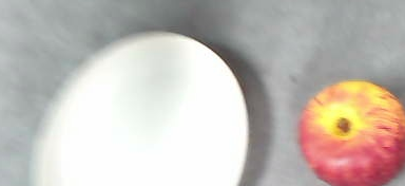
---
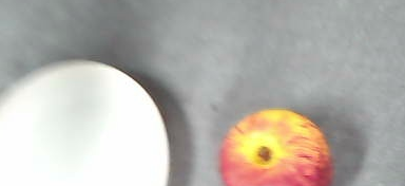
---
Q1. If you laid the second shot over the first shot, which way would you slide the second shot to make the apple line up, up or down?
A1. up

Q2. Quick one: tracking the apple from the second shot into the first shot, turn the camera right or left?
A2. right

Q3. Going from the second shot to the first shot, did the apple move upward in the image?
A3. yes

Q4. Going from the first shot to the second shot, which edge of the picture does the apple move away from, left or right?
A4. right

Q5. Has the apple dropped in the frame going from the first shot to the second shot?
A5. yes

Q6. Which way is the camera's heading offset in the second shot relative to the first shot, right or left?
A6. right

